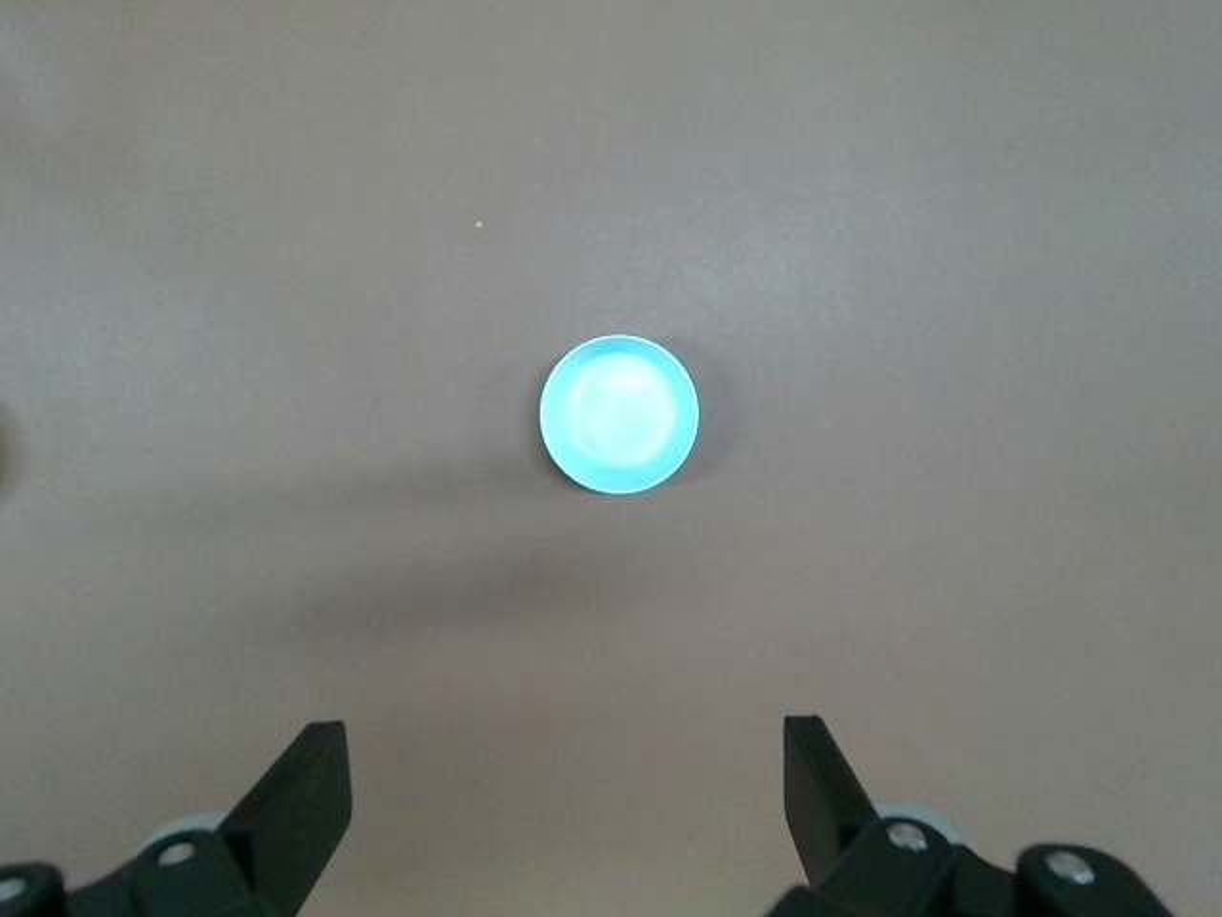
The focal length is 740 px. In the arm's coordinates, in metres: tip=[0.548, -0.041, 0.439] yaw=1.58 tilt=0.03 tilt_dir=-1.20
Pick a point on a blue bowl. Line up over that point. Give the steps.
Blue bowl: at (617, 405)
Where the gripper would land: (612, 466)
Error right in the image ~ 0.004 m
Error up in the image ~ 0.049 m
Image right, in the arm's axes = (cos(yaw), sin(yaw)) = (cos(1.58), sin(1.58)) = (-0.009, 1.000)
Image up, in the arm's axes = (-sin(yaw), cos(yaw)) = (-1.000, -0.009)
Move = error right * image right + error up * image up = 0.004 * (-0.009, 1.000) + 0.049 * (-1.000, -0.009) = (-0.049, 0.004) m
New position = tip + move = (0.548, -0.041) + (-0.049, 0.004) = (0.499, -0.037) m
Length of the move = sqrt((-0.049)**2 + 0.004**2) = 0.049 m
Lined up already (within 0.02 m)? 0.049 >= 0.02, so no
